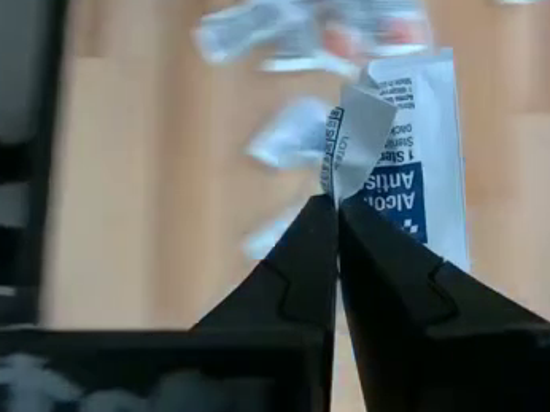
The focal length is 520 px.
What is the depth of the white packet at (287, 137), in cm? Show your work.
Physical span ≈ 3.9 cm
Edge pixels: (283, 167), (293, 101)
Apparent span = √((293 − 283)² + (167 − 101)²) = 67 px
Distance from the camera = focal length × physical span / apparent span = 520 × 3.9 / 67 = 30.3 cm
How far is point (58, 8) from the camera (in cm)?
34.1
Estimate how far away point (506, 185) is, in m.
0.284
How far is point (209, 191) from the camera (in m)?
0.305
